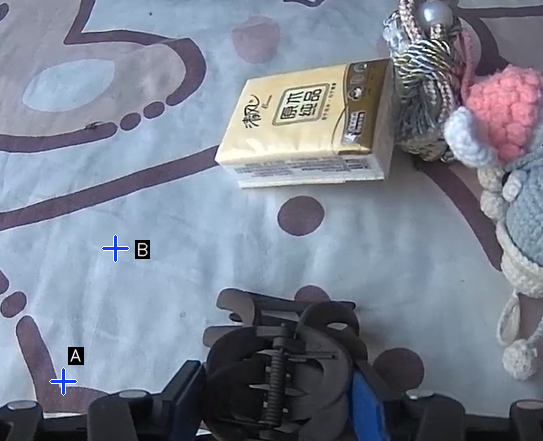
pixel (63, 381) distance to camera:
0.197 m
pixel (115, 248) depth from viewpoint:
0.227 m
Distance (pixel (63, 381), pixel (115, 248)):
0.065 m
